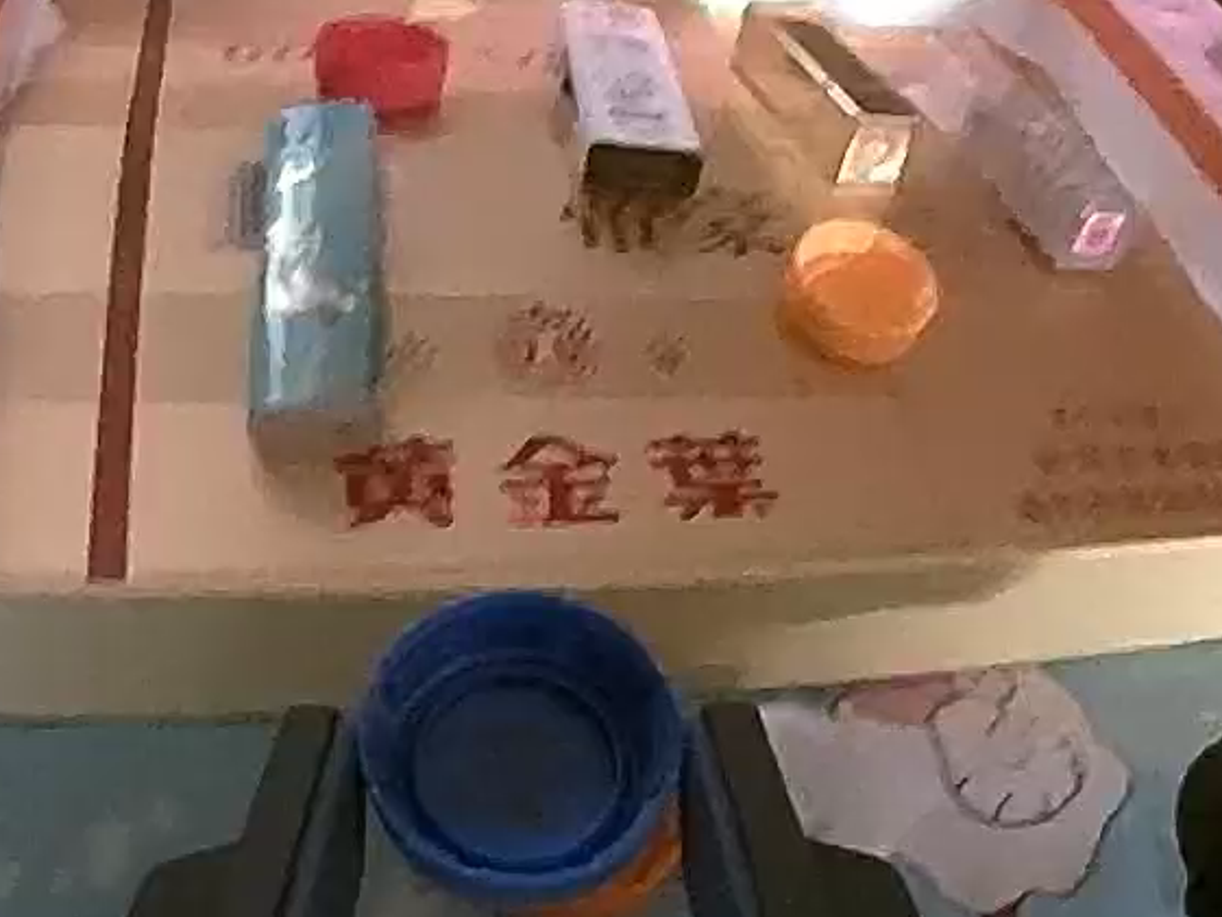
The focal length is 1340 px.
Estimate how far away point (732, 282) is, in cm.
26.9
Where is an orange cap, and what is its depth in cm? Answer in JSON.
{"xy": [861, 288], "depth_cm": 25.7}
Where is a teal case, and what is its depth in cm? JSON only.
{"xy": [316, 295], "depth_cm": 22.9}
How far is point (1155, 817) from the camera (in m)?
0.193
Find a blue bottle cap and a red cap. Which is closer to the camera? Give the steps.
Blue bottle cap: at (523, 752), depth ≈ 12.3 cm
Red cap: at (382, 66), depth ≈ 28.5 cm
Compare the depths: 12.3 < 28.5
Closer to the camera: blue bottle cap
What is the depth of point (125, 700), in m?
0.177
